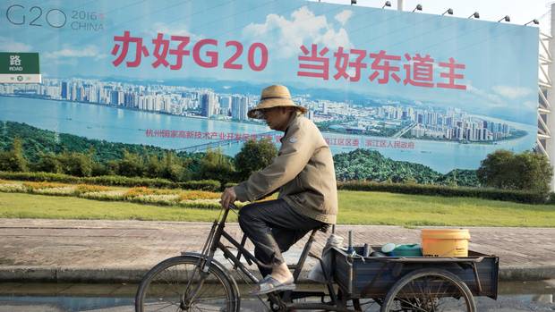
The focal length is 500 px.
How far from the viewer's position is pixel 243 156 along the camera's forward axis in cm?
1634

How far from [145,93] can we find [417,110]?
975 centimetres

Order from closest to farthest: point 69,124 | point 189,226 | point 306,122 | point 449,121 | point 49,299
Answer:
1. point 306,122
2. point 49,299
3. point 189,226
4. point 69,124
5. point 449,121

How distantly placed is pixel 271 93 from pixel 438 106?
16.3m

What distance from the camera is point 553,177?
20016 mm

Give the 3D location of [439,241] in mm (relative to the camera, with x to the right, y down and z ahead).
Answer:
(1155, 611, 3578)

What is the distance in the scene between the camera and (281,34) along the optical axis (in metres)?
17.4

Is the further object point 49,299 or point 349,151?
point 349,151

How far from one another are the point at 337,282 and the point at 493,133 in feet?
58.5

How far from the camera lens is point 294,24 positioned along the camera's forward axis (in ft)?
57.6

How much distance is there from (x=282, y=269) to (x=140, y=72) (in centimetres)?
1405

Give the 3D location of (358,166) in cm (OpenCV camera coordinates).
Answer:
(285, 38, 1770)

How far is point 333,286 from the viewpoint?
12.1ft

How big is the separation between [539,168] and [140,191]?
14.3 m

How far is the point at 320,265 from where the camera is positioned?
12.2 feet

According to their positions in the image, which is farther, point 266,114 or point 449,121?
point 449,121

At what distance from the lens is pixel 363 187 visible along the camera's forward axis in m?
17.4

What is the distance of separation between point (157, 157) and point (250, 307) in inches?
470

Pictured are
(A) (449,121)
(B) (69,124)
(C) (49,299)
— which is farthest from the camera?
(A) (449,121)

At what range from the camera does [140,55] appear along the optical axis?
1634 centimetres

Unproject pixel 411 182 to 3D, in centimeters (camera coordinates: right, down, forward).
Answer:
(478, 96, 1798)

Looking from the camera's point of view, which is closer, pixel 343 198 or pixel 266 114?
pixel 266 114

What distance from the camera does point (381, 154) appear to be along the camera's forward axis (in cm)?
1792
